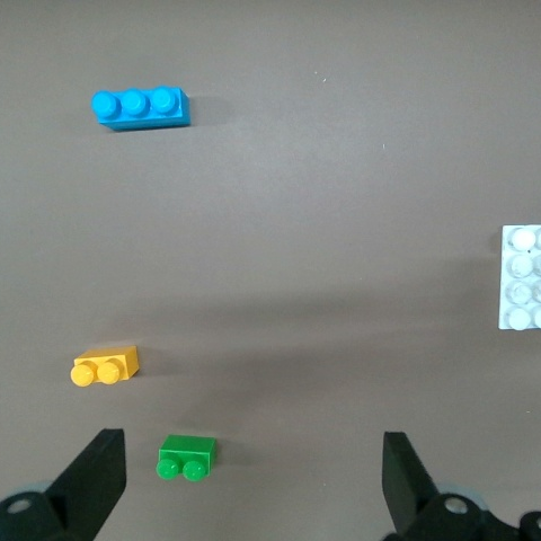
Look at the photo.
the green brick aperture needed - 6.8cm
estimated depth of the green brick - 52.6cm
